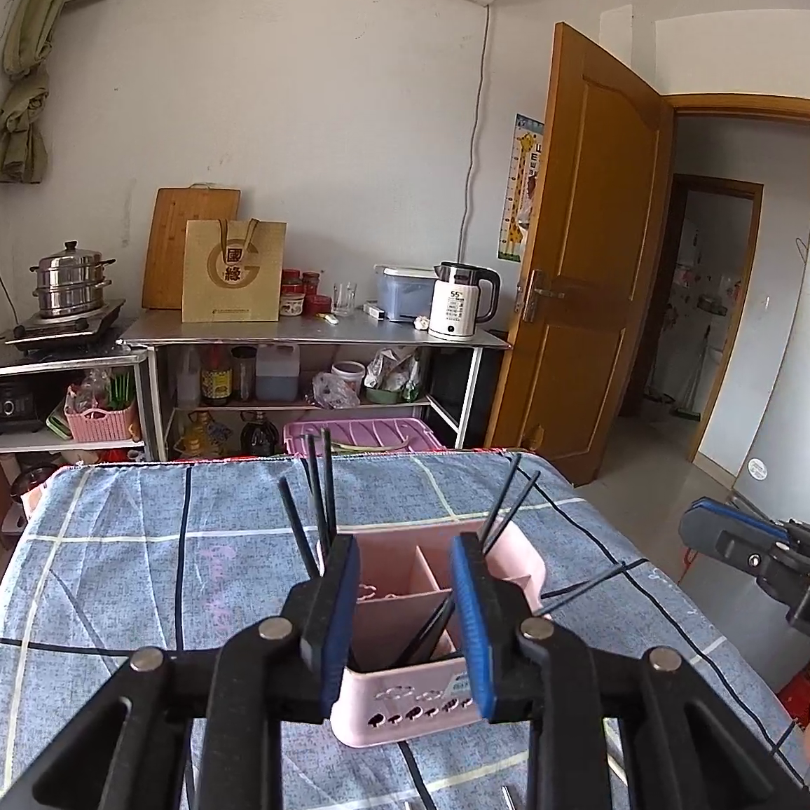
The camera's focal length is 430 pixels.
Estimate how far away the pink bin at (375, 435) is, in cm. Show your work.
Real size ≈ 53.7 cm
Edges: (284, 437), (434, 434)
Size in pixels = √((434 - 284)² + (437 - 434)²) = 150 px
Depth = focal length · real size / size in pixels = 430 · 53.7 / 150 = 153.9 cm
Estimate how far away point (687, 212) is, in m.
2.581
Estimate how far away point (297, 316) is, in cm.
138.5
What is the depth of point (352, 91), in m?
1.209
